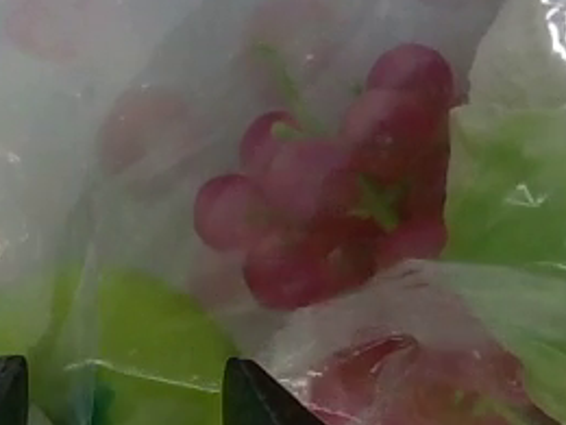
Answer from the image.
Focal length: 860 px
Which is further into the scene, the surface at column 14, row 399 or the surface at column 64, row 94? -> surface at column 64, row 94
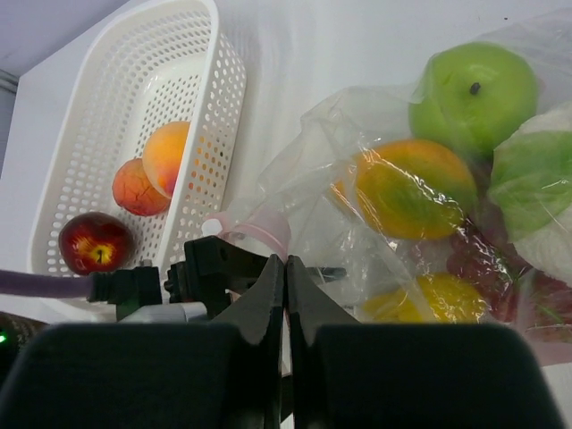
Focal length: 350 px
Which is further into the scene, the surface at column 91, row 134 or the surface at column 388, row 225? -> surface at column 91, row 134
